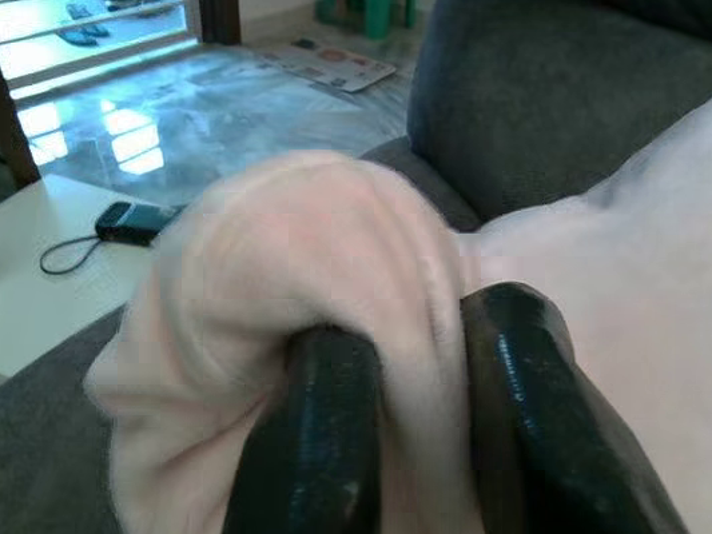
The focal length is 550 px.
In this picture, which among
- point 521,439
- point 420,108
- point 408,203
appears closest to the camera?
point 521,439

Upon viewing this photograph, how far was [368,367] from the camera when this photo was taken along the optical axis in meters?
0.068

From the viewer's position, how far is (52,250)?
2.419ft

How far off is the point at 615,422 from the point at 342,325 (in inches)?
1.43

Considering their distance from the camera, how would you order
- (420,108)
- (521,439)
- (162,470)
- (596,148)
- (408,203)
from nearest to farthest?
1. (521,439)
2. (408,203)
3. (162,470)
4. (596,148)
5. (420,108)

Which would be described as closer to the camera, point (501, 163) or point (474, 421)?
point (474, 421)

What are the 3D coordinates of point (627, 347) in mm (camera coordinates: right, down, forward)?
(56, 17, 109)

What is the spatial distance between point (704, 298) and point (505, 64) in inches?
15.74

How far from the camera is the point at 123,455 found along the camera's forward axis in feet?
0.379

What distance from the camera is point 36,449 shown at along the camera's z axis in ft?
0.888

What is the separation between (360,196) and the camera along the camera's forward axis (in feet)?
0.278

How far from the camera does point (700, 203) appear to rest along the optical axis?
14.5 centimetres

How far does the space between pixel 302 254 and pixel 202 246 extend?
0.67 inches

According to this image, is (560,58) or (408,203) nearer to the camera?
(408,203)

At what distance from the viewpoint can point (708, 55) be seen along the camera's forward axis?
413 millimetres

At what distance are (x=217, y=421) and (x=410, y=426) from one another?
44 mm

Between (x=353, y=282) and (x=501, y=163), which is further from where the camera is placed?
(x=501, y=163)

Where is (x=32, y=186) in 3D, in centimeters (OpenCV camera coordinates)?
(-49.9, -12.4, 84.7)

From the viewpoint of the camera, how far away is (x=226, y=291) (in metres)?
0.081

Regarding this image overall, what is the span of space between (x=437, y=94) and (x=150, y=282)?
0.465m

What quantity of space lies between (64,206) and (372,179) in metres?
0.852

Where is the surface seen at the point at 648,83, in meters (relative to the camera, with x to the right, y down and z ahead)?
(0.236, -0.148, 0.425)

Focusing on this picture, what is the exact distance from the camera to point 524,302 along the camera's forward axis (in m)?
0.080
